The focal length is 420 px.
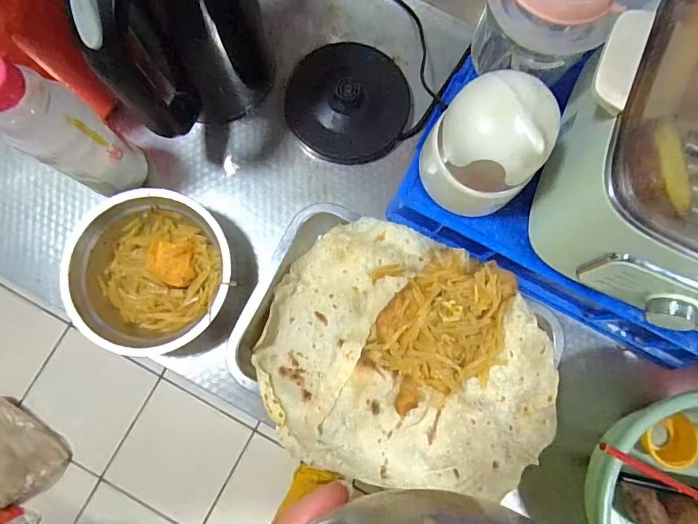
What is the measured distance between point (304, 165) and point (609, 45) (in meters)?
0.313

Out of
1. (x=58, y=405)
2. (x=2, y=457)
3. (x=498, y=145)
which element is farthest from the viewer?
(x=58, y=405)

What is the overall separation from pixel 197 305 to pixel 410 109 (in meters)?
0.329

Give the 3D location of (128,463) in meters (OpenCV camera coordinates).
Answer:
(-0.634, 0.578, 1.215)

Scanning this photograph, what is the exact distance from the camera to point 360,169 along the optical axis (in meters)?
0.503

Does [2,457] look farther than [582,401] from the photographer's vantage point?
Yes

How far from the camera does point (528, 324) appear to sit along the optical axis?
1.481ft

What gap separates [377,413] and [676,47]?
380 mm

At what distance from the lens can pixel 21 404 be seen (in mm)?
1190

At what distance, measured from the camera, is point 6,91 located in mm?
306

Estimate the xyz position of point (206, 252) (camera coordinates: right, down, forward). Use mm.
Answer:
(-151, -10, 447)

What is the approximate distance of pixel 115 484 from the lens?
120.8cm

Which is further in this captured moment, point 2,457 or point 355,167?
point 2,457

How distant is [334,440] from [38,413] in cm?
118.8

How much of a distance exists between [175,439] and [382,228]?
3.578ft

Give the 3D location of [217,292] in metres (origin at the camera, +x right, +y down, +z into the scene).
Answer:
(-0.133, 0.031, 0.429)

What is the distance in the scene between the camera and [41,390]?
3.959ft

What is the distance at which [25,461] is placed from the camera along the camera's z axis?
3.641ft

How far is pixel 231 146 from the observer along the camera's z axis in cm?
50.3

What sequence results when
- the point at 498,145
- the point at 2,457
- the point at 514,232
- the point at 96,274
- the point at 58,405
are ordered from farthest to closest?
the point at 58,405 > the point at 2,457 > the point at 96,274 > the point at 514,232 > the point at 498,145

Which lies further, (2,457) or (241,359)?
(2,457)

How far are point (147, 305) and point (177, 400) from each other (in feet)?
2.867

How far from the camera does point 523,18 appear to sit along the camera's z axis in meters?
0.352
